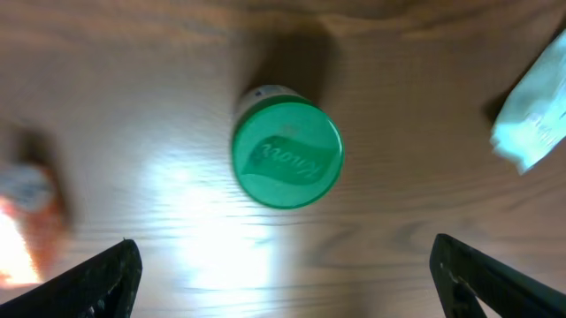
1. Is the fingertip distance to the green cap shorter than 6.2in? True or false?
true
